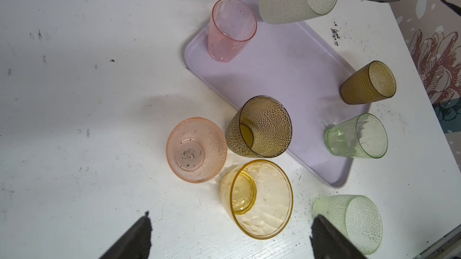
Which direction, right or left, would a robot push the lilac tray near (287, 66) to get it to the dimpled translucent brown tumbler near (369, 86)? Right.
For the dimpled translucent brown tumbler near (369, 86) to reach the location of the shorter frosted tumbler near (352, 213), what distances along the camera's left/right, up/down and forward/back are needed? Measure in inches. Left: 3.1 inches; down: 7.4 inches; back: 2.9 inches.
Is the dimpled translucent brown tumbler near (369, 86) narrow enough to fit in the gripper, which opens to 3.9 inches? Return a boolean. True
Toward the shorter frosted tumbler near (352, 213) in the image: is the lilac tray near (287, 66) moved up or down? Down.
